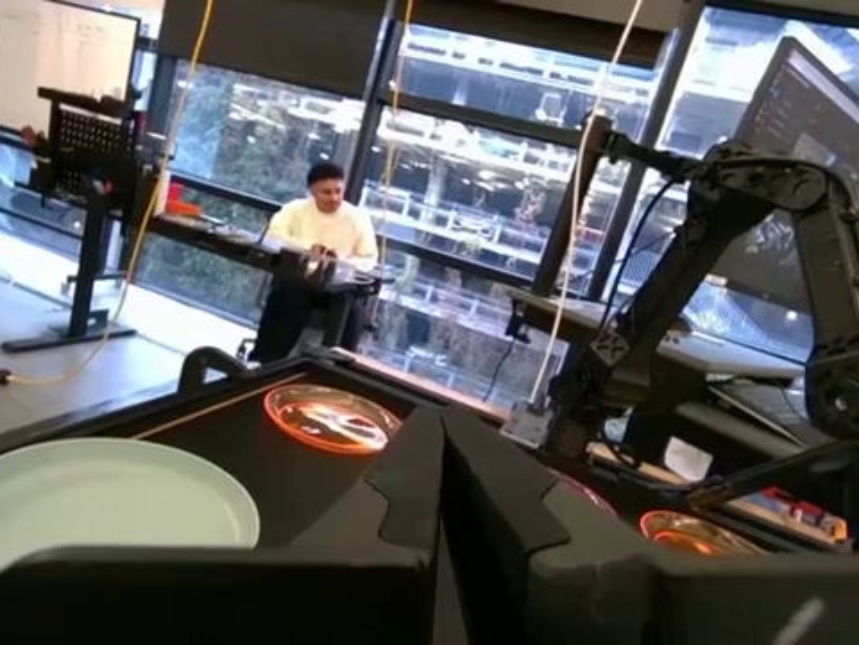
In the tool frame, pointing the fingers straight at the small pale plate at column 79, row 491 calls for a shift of 22.7 centimetres left and 19.6 centimetres down.
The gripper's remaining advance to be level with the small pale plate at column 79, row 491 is 25.0 centimetres.
